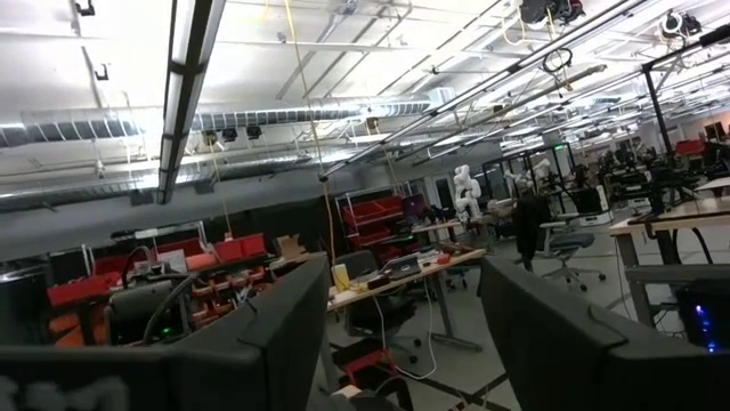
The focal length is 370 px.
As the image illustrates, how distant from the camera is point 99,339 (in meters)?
2.067

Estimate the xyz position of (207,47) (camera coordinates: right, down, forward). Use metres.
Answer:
(-0.772, -0.776, 1.766)

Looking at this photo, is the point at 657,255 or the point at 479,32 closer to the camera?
the point at 657,255

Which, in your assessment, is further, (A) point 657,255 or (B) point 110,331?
(A) point 657,255

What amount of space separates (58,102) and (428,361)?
380.0cm

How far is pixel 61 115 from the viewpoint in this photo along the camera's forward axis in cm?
298.0

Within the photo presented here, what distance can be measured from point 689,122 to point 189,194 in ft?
19.515

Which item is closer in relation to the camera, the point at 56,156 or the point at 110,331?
the point at 110,331

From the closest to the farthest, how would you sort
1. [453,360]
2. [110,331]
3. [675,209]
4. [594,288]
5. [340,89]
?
1. [110,331]
2. [675,209]
3. [453,360]
4. [594,288]
5. [340,89]

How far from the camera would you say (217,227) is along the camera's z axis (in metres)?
4.623

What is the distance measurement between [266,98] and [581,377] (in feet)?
13.963

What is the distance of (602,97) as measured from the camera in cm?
510.7

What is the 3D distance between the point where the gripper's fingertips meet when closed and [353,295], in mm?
2446

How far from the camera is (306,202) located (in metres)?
4.945

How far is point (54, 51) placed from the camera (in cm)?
257.4

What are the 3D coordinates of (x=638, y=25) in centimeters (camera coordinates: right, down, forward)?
(314.5, -210.6, 420.3)

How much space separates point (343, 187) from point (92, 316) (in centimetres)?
347.5

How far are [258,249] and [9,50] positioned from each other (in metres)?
2.195

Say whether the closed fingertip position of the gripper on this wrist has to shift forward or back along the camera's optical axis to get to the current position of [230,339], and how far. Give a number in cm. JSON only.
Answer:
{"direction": "back", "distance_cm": 5.0}

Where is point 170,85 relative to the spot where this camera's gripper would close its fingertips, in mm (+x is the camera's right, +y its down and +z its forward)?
(-1135, -722, 1981)

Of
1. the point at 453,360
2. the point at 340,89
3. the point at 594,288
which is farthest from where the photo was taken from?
the point at 340,89

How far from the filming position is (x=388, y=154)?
533.6 centimetres

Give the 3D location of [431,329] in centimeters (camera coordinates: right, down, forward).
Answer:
(63.5, 118.2, 356.9)

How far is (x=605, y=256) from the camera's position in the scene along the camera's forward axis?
14.345ft

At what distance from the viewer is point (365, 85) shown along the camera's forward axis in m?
4.353

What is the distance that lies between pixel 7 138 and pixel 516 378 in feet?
13.286

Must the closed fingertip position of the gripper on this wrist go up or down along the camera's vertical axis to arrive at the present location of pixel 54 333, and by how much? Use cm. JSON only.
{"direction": "down", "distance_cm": 68.3}
